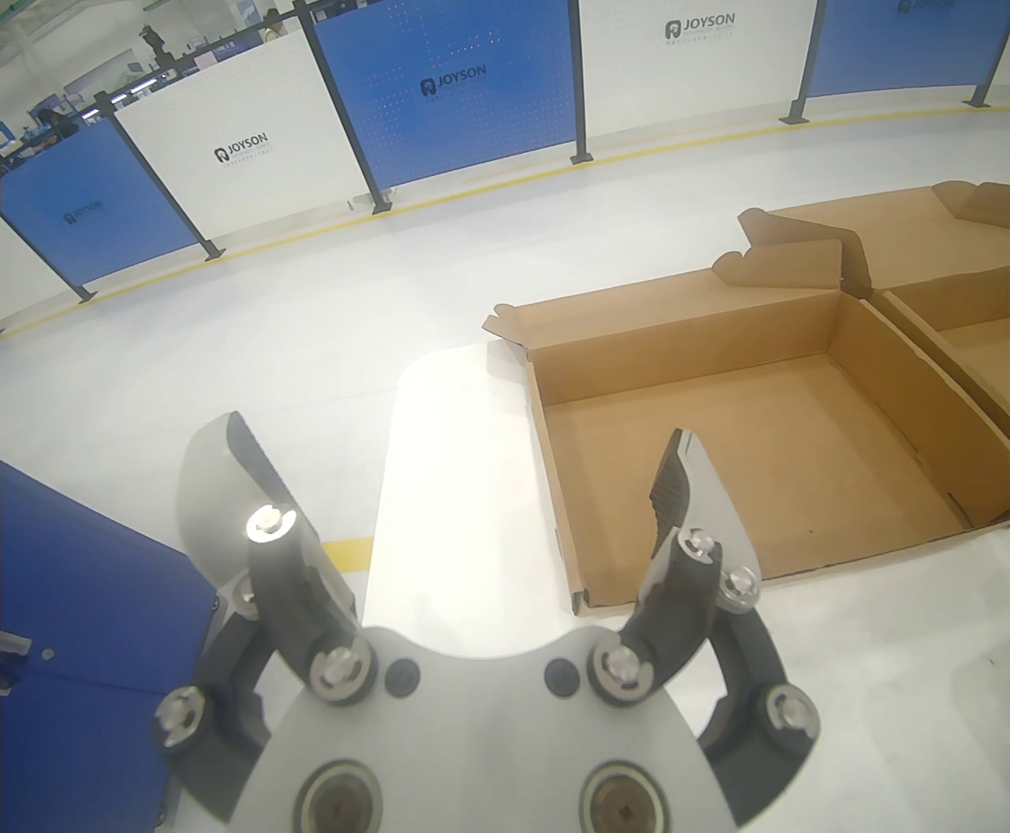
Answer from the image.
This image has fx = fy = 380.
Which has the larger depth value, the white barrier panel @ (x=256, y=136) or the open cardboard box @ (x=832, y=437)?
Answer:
The white barrier panel.
